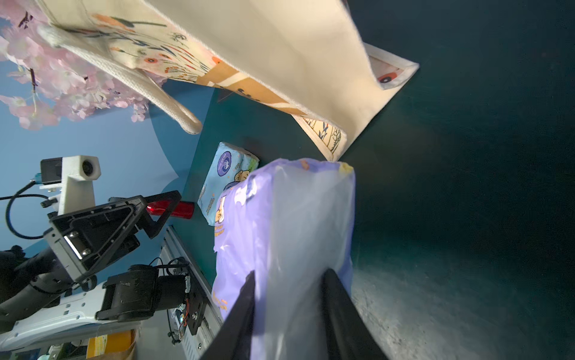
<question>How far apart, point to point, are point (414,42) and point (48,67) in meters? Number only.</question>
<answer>0.519</answer>
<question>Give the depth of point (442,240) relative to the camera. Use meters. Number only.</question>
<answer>0.170</answer>
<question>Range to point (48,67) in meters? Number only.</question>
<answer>0.308</answer>
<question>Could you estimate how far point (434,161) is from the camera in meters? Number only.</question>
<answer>0.188</answer>
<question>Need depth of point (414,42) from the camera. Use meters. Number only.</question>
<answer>0.229</answer>
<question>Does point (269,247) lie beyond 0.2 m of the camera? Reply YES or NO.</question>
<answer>NO.</answer>
